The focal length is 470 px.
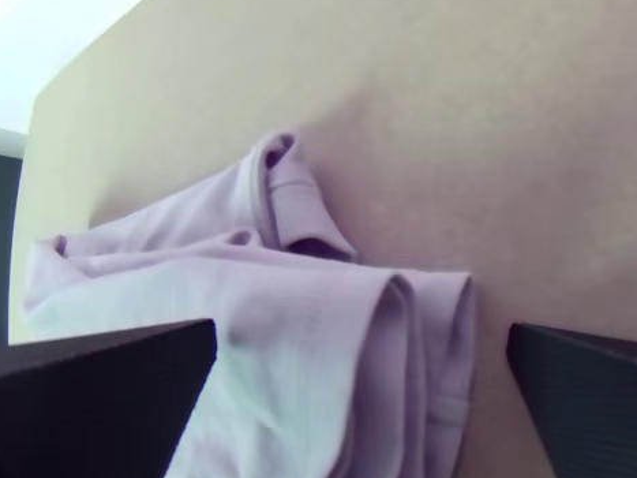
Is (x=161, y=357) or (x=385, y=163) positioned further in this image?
(x=385, y=163)

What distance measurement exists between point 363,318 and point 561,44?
9.1cm

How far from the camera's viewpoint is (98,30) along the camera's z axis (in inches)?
16.76

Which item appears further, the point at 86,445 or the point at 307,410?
the point at 307,410

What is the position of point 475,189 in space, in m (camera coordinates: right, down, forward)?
(0.043, -0.014, 0.125)

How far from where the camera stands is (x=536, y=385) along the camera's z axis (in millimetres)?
89

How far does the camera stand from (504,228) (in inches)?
4.66

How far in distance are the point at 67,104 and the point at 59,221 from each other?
13.5 centimetres

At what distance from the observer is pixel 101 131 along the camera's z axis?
0.342 m

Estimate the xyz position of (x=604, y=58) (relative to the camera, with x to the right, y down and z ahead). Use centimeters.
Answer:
(7.4, -4.7, 10.0)

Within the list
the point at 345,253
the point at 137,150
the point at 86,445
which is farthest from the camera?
the point at 137,150

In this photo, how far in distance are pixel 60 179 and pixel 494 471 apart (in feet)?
1.486

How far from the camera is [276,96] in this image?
0.622ft

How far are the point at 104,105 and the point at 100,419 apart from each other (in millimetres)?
344

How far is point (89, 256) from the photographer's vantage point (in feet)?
0.732

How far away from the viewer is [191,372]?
97 mm

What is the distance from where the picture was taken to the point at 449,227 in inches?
5.11

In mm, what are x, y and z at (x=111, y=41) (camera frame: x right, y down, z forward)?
(-190, -173, 366)

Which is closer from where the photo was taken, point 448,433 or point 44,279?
point 448,433

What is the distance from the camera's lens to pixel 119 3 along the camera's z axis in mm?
370

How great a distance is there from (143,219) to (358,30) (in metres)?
0.122

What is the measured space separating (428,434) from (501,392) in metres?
0.022

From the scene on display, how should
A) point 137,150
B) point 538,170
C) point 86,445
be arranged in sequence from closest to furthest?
point 86,445 < point 538,170 < point 137,150
